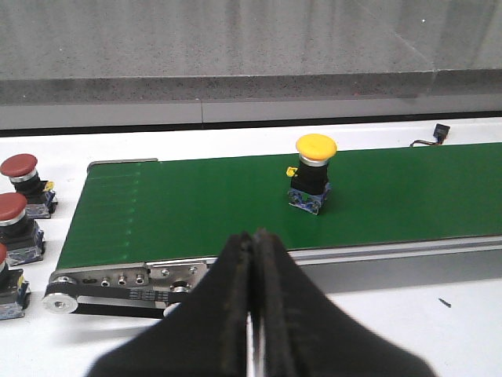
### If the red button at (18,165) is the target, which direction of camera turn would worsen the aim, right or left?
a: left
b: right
b

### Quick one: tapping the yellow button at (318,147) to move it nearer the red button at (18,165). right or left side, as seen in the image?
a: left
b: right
b

